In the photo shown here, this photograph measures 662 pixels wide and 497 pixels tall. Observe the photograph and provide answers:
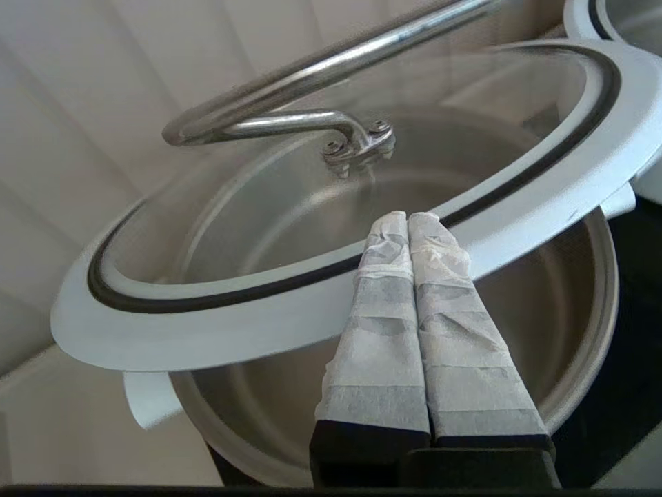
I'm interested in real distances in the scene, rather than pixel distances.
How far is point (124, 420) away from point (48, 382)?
0.357ft

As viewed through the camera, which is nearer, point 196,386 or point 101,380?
point 196,386

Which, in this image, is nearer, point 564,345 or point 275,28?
point 564,345

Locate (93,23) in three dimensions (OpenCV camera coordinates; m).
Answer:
(-0.176, -0.167, 0.351)

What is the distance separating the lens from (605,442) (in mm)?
314

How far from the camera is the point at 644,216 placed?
39.9 centimetres

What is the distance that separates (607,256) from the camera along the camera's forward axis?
273 millimetres

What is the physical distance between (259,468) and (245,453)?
0.042 feet

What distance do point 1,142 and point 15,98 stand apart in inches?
1.52

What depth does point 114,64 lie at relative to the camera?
374mm

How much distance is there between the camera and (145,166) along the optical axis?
1.449 ft

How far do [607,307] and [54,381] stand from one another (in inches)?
20.08

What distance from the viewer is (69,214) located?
1.423ft

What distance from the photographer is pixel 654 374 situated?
1.079 feet

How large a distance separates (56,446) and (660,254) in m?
0.583

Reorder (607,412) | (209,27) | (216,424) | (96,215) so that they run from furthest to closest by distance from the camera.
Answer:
(96,215) > (209,27) > (607,412) > (216,424)

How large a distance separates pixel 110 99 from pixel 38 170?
8.5 cm

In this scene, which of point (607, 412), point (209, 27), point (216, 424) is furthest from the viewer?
point (209, 27)

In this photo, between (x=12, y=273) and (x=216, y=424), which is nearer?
(x=216, y=424)

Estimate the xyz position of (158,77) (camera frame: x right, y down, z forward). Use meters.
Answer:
(-0.145, -0.145, 0.396)

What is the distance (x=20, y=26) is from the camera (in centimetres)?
33.3

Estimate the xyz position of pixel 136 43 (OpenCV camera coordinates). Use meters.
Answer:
(-0.154, -0.163, 0.372)

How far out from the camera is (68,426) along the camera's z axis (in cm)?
44.7
